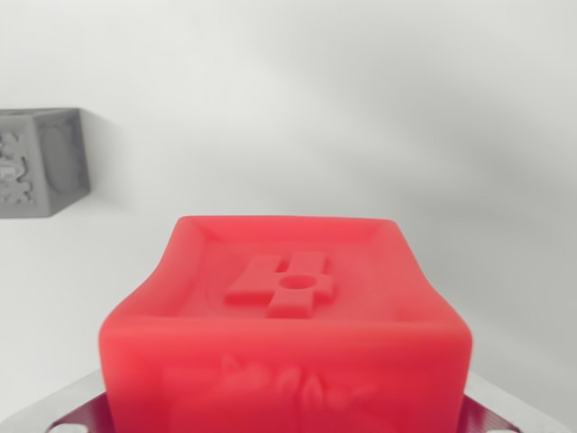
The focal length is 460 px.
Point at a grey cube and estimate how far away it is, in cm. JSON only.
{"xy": [42, 155], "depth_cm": 23.9}
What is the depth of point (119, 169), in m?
0.291
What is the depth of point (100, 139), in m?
0.285
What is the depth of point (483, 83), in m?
0.276
